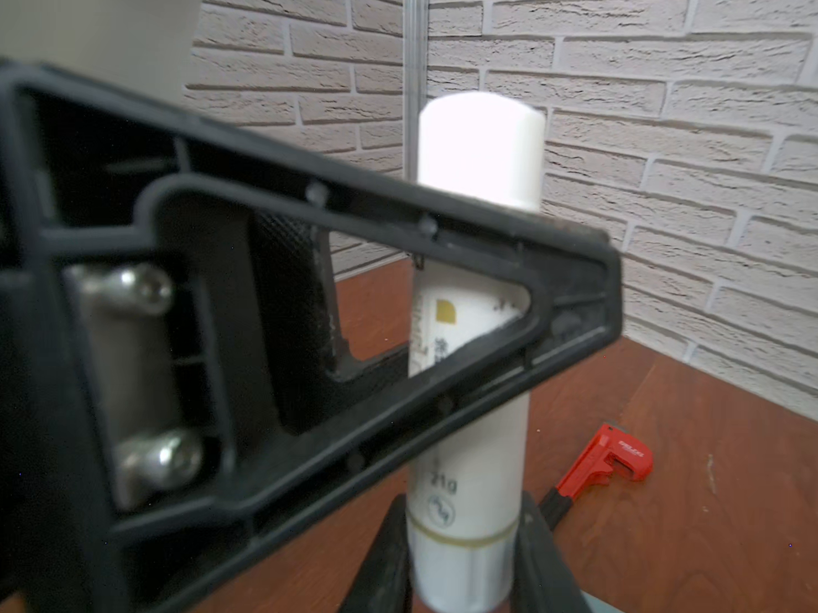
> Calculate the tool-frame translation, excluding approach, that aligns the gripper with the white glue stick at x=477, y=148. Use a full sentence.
You point straight at the white glue stick at x=477, y=148 after moving 0.4 centimetres to the right and 8.1 centimetres up.
